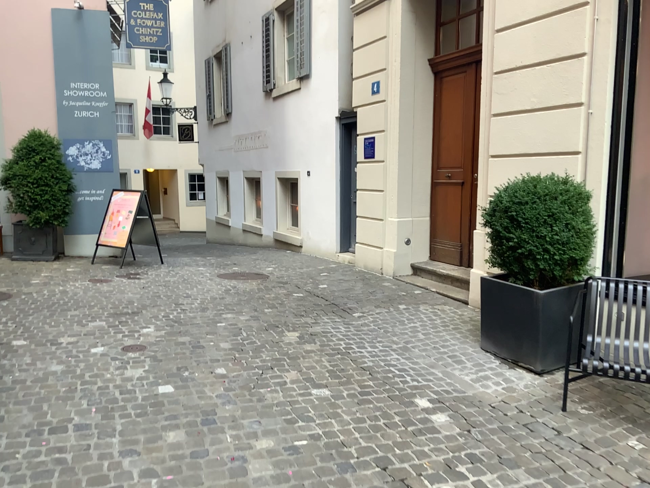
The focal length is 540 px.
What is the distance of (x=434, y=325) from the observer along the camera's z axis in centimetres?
489

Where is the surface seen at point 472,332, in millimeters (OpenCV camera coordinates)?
(1331, 773, 4719)

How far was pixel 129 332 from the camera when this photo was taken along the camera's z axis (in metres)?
4.18

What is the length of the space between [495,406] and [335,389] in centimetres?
99

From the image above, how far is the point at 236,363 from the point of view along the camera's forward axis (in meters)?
3.72

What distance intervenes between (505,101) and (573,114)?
72 centimetres

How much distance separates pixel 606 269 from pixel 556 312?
84 centimetres

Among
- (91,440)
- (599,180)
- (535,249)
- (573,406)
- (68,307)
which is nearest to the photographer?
(91,440)

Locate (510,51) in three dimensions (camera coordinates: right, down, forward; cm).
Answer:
(170, -172, 483)

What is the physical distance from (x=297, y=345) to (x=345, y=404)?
1028 millimetres

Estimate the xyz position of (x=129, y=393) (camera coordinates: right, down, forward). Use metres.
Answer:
(-1.10, 0.87, 3.14)

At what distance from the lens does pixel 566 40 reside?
14.1ft

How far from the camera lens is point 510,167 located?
4.89 m

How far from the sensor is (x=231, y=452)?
8.51 ft

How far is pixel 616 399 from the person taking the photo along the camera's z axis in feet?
11.3

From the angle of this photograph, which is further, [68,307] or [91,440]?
[68,307]

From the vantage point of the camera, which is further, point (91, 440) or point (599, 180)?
point (599, 180)

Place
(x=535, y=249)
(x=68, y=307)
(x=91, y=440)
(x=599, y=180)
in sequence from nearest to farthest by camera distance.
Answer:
(x=91, y=440) < (x=535, y=249) < (x=599, y=180) < (x=68, y=307)

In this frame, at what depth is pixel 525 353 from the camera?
3977 millimetres

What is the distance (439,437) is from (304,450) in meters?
0.76

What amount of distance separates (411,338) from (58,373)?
2.65 m

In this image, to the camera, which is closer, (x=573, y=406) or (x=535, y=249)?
(x=573, y=406)

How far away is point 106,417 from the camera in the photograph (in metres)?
2.86
